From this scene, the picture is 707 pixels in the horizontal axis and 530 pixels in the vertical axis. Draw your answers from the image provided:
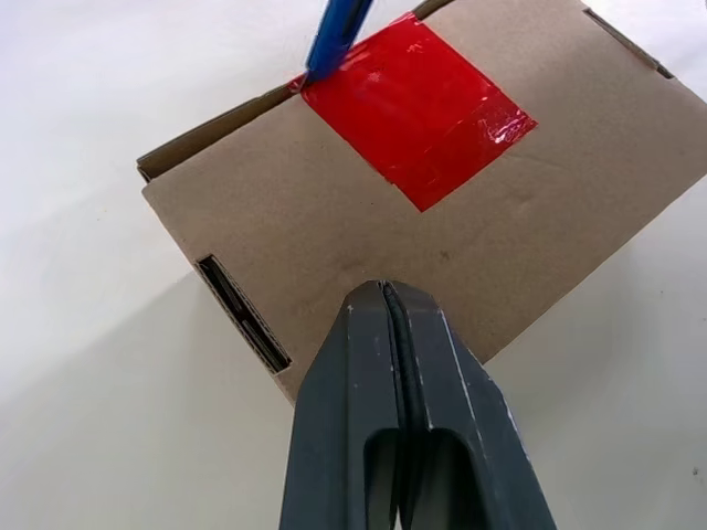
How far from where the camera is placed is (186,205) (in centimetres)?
10.7

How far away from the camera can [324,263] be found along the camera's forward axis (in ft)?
0.337

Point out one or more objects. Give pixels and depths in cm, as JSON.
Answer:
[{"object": "red tape", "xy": [419, 105], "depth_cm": 12.1}]

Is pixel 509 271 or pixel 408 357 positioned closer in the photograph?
pixel 408 357

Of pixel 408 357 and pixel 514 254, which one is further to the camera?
pixel 514 254

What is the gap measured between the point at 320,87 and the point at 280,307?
65 millimetres

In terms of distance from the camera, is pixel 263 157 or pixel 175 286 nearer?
pixel 263 157

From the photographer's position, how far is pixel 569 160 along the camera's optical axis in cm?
11.5

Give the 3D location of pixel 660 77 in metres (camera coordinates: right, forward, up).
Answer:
(0.088, 0.123, 0.054)

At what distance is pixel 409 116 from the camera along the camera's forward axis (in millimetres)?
120

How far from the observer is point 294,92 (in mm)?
122

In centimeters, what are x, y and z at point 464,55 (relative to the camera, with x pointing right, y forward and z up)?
(3.3, 12.7, 6.2)

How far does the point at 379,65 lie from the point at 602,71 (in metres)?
0.064

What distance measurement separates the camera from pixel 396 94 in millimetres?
123

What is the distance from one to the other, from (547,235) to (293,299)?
0.064 m

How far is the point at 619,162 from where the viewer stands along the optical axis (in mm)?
114

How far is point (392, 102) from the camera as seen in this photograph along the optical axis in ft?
0.400

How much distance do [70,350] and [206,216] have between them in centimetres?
9.0
